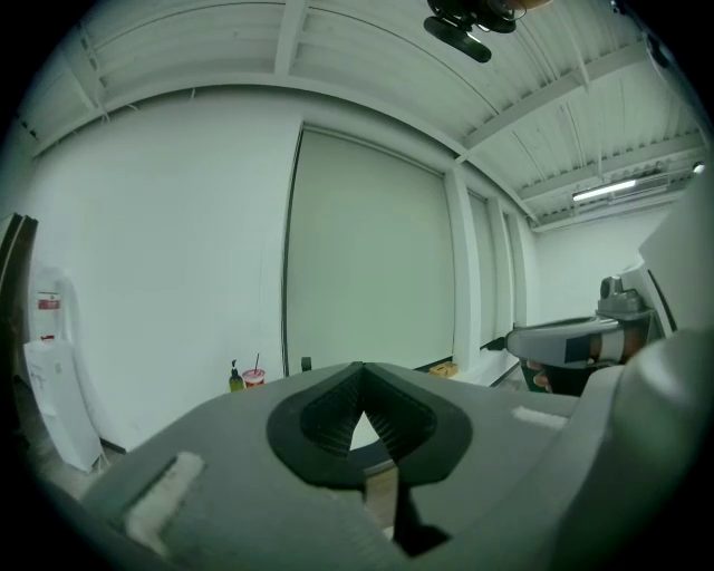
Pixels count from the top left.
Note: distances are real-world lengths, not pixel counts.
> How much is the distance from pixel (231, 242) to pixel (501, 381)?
Around 2.91 m.
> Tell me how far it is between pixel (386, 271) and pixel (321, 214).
I'd say 0.61 m.
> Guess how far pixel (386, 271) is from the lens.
About 1.23 m from the camera.
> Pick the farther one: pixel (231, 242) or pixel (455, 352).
Pixel (455, 352) is the farther one.
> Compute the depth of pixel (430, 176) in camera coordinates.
I'd say 1.48 m.
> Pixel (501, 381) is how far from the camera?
1.52 m.
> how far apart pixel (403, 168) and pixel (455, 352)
The distance is about 1.81 m.
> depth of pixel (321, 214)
Close to 1.06 m.
